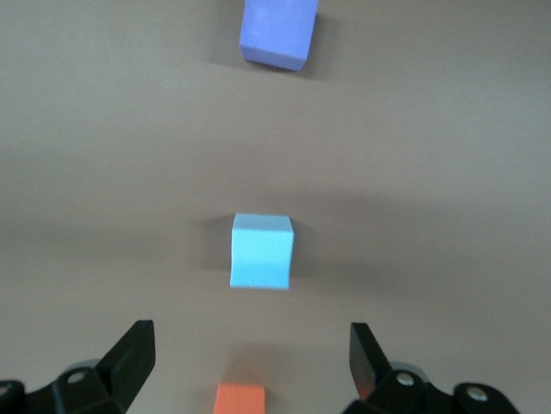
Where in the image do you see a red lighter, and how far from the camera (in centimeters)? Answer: Can't see any red lighter
